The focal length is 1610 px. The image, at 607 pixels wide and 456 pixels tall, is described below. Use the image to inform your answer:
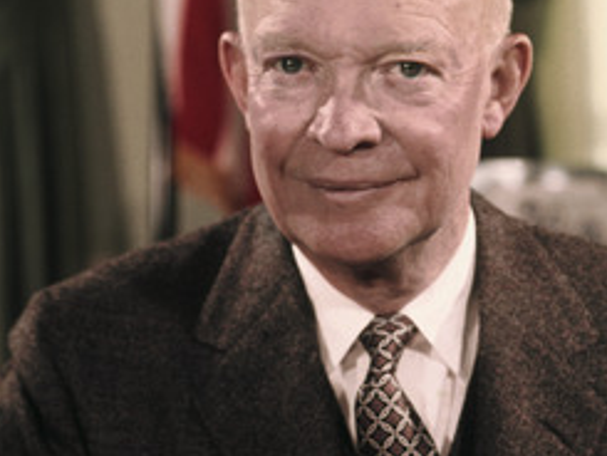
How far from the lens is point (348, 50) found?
4.68ft

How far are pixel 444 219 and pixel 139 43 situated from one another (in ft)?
11.0

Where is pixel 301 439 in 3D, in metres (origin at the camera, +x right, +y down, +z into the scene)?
(0.00, 0.20, 1.51)

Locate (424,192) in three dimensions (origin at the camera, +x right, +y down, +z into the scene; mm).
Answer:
(110, -32, 1478)

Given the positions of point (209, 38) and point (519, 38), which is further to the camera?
point (209, 38)

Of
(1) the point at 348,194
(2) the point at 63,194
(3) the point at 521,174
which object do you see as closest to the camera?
(1) the point at 348,194

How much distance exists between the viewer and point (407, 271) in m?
1.58

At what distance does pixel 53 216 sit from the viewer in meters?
4.59

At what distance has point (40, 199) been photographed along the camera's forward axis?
4492 mm

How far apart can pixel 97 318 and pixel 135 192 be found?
3.13 m

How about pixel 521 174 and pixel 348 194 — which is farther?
pixel 521 174

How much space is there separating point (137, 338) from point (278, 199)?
24cm

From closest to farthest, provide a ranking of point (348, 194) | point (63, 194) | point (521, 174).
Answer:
point (348, 194) < point (521, 174) < point (63, 194)

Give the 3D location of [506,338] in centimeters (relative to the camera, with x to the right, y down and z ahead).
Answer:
(20, 11, 158)

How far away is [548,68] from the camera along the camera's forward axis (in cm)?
465

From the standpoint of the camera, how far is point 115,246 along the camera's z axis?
470 centimetres

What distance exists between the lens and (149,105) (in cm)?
475

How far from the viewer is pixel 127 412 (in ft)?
5.19

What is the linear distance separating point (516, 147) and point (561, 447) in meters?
3.07

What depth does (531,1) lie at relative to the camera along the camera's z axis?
460 cm

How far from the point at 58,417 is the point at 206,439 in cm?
15

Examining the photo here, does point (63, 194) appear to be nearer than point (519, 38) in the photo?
No

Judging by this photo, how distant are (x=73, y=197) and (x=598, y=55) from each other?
5.06 feet
